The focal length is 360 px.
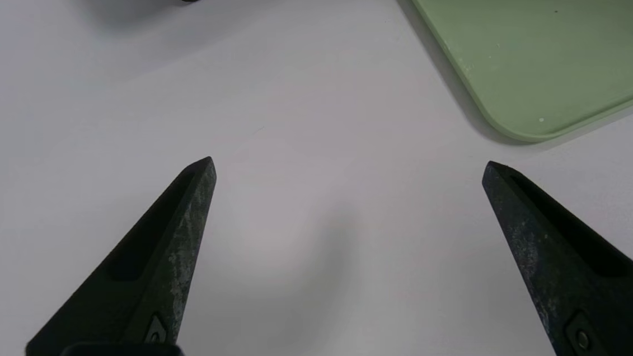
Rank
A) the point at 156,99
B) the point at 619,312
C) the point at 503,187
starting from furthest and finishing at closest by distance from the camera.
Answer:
1. the point at 156,99
2. the point at 503,187
3. the point at 619,312

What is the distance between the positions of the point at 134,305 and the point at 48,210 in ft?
0.89

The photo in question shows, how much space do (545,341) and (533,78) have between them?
16.8 cm

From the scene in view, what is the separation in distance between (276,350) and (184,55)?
240mm

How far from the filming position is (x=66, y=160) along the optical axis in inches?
11.41

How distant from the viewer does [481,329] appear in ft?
0.67

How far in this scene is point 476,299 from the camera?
21.1cm

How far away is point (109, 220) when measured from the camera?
0.875 ft

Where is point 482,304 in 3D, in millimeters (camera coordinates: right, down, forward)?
(98, 75, 209)

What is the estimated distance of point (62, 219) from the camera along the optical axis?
0.898ft

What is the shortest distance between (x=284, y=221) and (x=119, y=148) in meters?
0.15

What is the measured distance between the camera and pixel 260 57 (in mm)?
289

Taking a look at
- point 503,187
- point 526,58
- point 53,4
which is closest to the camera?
point 503,187

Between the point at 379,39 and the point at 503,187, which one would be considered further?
the point at 379,39

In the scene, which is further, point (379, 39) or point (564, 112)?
point (379, 39)

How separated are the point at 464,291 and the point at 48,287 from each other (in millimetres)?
285

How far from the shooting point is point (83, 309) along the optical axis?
0.07 meters

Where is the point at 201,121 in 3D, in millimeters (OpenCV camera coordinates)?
(-88, -44, 280)

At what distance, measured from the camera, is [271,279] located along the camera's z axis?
0.769 ft

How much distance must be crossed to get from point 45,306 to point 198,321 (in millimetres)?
118

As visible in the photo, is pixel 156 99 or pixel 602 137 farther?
pixel 156 99

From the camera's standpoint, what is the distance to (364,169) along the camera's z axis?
0.25 metres

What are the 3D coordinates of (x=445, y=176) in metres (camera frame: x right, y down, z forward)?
(0.085, -0.001, 0.236)
